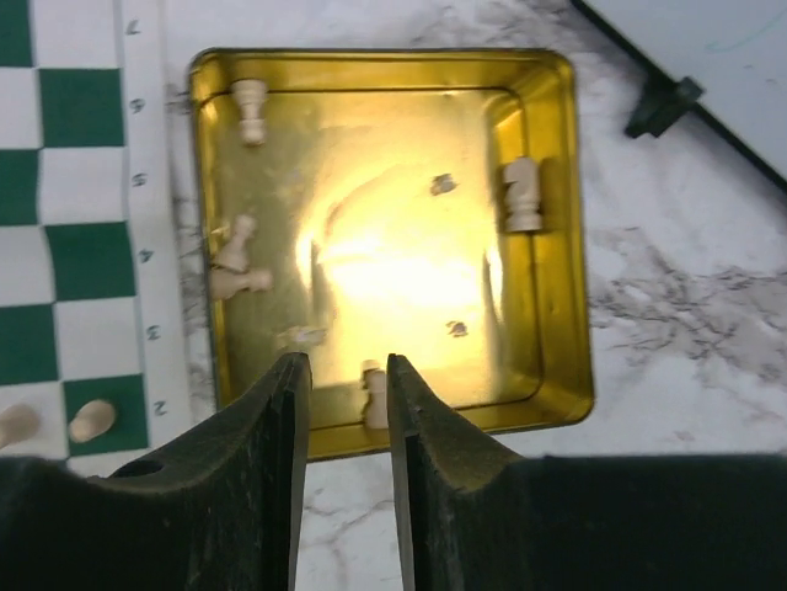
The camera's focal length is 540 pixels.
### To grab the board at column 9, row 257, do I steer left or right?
left

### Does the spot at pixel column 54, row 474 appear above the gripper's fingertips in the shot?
no

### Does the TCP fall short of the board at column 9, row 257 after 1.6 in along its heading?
yes

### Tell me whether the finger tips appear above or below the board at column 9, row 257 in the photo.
below

